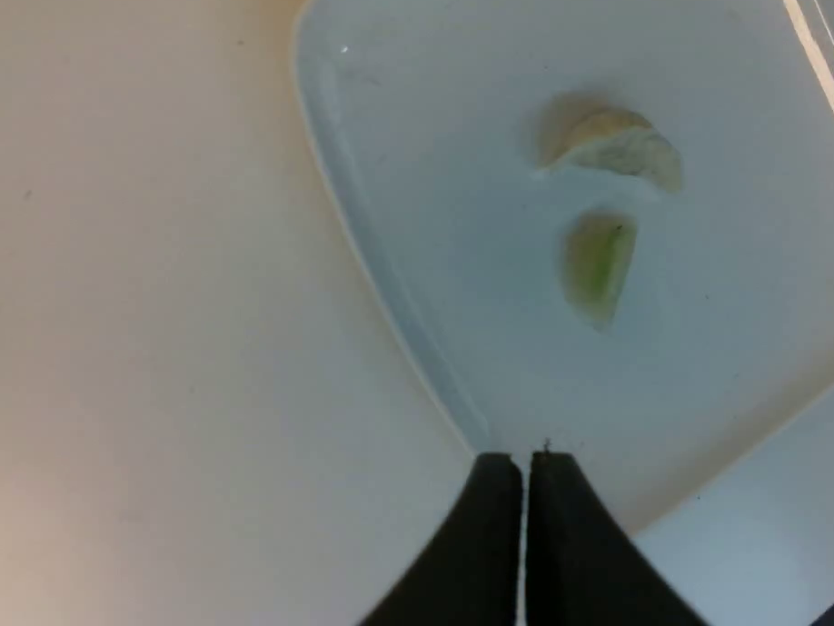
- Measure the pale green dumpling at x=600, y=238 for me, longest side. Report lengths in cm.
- 4.4 cm
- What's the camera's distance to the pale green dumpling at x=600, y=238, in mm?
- 331 mm
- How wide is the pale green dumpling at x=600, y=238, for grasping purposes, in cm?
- 2.6 cm
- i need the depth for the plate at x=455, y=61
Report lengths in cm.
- 31.4 cm
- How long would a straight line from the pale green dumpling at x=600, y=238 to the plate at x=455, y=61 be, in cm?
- 8.9 cm
